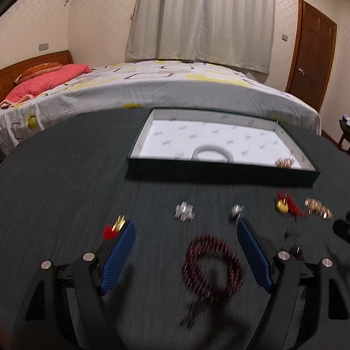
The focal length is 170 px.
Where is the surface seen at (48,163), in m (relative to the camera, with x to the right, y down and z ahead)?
(-0.263, -0.025, 0.269)

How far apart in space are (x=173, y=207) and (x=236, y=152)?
0.558 feet

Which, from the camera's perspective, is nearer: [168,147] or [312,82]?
[168,147]

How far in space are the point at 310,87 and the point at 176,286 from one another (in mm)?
2715

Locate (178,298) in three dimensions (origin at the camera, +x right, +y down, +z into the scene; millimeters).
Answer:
(1, 113, 120)

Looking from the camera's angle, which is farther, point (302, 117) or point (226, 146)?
point (302, 117)

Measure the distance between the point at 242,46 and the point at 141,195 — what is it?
2000mm

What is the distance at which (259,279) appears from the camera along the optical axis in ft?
0.208

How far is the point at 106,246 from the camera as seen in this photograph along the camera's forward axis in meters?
0.082

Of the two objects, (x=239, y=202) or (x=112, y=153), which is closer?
(x=239, y=202)

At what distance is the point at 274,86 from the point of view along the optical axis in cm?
165.2

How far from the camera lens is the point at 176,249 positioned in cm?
15.9

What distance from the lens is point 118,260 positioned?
8.1 centimetres

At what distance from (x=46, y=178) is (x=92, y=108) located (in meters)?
0.418

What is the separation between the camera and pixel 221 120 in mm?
379

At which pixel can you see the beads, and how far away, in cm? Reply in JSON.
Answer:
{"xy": [213, 269], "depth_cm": 14.2}

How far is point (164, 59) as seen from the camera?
1.510 meters

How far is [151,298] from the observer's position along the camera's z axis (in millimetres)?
120
